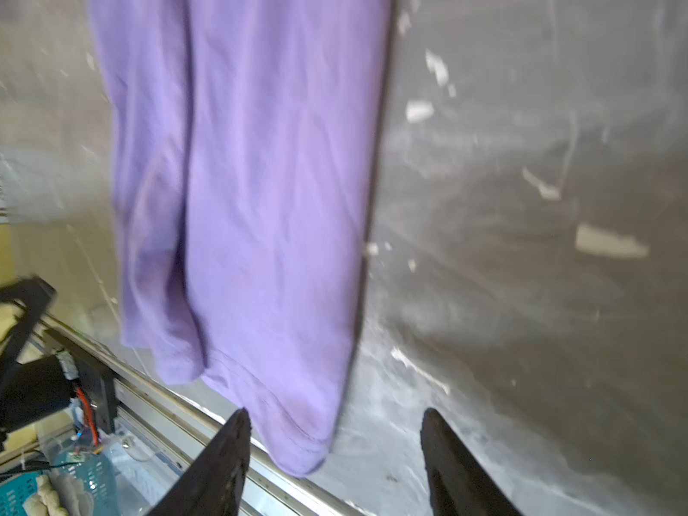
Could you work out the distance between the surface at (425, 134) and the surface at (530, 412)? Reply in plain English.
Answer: 10.2 centimeters
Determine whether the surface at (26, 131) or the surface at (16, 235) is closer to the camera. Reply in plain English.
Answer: Closer: the surface at (26, 131)
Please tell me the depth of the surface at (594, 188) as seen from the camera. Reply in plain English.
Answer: Roughly 9.3 centimeters.
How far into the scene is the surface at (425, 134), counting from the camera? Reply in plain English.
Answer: Somewhere near 11.3 centimeters.
